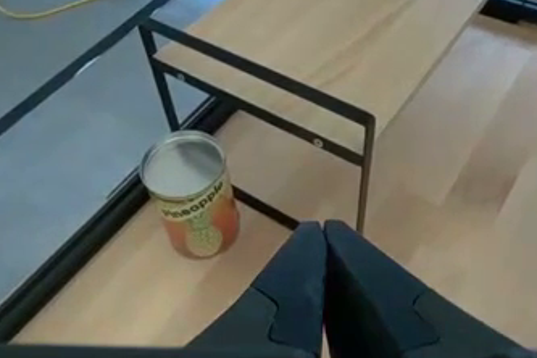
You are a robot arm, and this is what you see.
### Does the orange can lie on the left-hand or right-hand side of the gripper?
left

### From the tips of the fingers, how far forward along the approach axis is the orange can?
287 mm

